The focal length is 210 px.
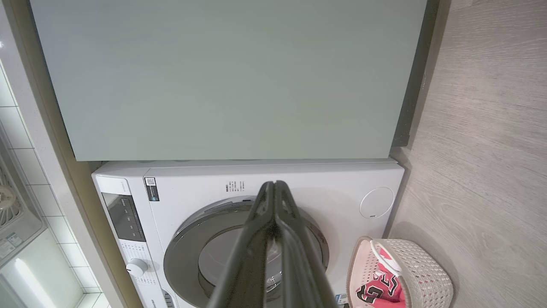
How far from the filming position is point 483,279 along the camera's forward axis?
0.420m

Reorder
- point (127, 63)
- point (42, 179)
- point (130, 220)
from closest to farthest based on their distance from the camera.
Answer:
point (127, 63) < point (130, 220) < point (42, 179)

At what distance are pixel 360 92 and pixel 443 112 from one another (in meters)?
0.221

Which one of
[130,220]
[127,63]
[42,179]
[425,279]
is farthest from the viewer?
[42,179]

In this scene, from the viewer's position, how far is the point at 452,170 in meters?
0.497

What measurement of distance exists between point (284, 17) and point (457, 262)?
67.6cm

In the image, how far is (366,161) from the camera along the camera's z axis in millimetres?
616

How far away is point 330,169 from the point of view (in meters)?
0.579

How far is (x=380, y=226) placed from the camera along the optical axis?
0.690 m

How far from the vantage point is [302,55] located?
46.3cm

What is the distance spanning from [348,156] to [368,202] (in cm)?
16.9

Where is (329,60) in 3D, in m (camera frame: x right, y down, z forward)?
(0.126, -0.252, 0.474)

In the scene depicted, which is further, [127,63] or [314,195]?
[314,195]

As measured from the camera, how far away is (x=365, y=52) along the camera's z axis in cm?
47.7

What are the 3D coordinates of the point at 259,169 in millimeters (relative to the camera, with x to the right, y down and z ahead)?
(-40, -5, 552)

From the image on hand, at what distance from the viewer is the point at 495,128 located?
15.72 inches

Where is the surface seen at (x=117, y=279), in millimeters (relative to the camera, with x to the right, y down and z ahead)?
(-516, 355, 668)

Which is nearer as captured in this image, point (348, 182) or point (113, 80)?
point (113, 80)

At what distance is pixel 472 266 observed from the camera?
0.444 metres

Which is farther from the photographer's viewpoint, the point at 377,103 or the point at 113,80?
the point at 377,103

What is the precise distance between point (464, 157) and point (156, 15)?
2.369 feet

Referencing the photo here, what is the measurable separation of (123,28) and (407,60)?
628 mm

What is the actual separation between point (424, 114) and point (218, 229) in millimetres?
659
